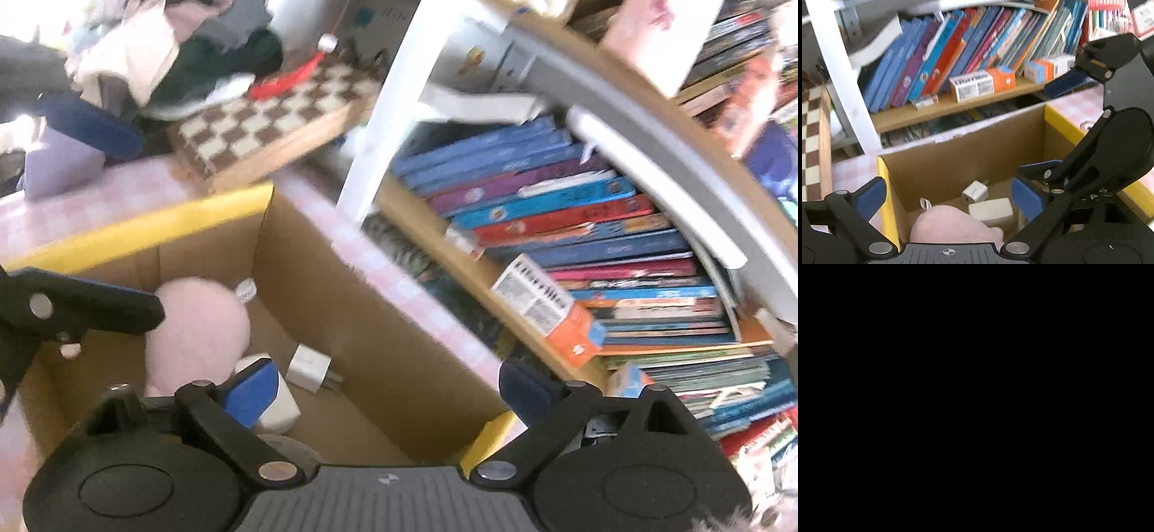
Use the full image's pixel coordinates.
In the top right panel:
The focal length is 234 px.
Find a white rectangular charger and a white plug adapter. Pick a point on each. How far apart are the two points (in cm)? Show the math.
White rectangular charger: at (991, 211), depth ≈ 26.8 cm
White plug adapter: at (976, 191), depth ≈ 31.6 cm
Gap across the image ≈ 1.9 cm
Depth gap = 31.6 − 26.8 = 4.8 cm
Straight-line distance = √(gap across the image² + depth gap²) = √(1.9² + 4.8²) = 5.2 cm
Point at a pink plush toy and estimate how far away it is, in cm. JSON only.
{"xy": [956, 224], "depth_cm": 23.2}
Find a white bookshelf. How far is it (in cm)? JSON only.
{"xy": [958, 63], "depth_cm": 52.7}
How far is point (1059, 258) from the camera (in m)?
0.051
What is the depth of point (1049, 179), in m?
0.156
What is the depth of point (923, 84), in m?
0.531
